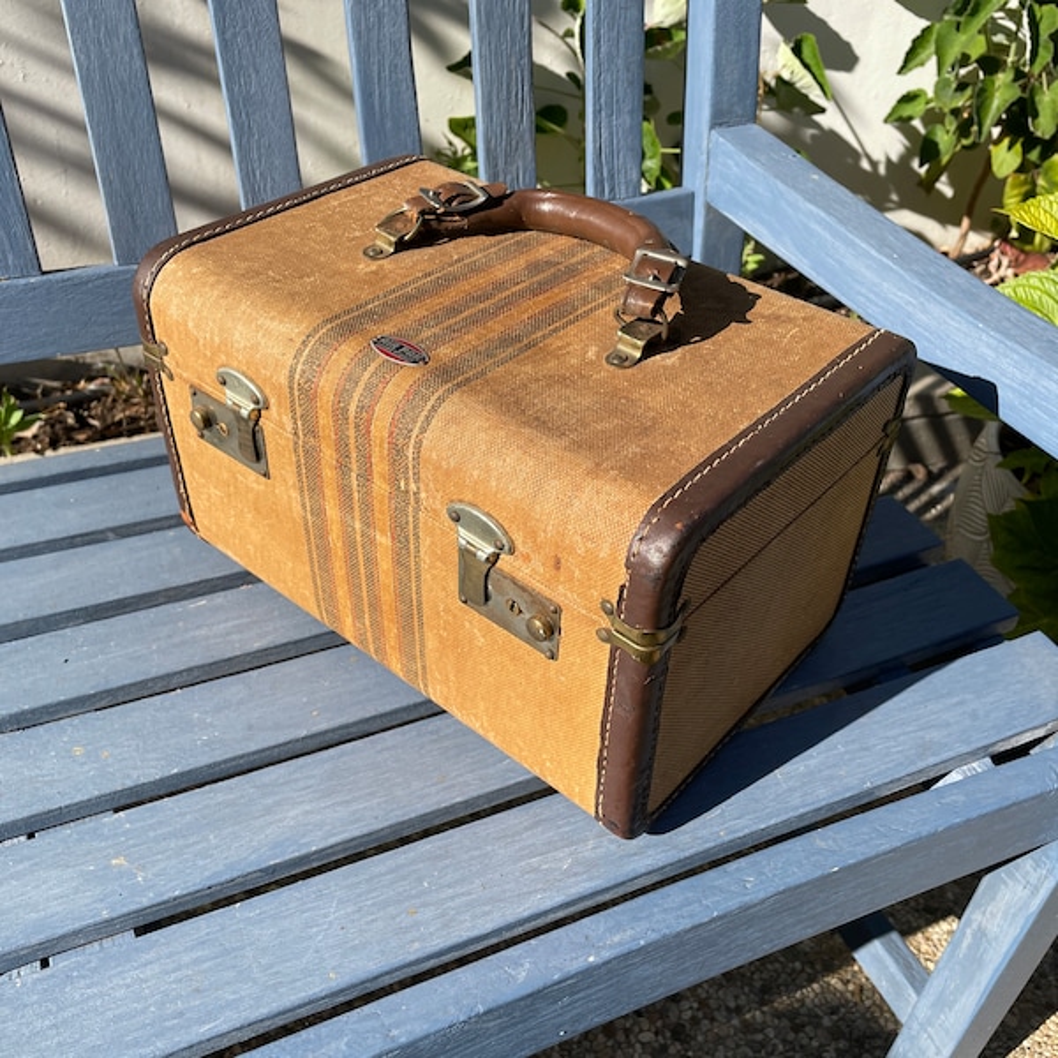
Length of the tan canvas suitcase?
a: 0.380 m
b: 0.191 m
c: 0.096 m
a
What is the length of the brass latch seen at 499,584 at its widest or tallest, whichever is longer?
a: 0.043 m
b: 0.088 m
b
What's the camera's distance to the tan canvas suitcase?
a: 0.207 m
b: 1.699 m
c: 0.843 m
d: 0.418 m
c
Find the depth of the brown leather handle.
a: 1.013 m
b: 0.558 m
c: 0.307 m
a
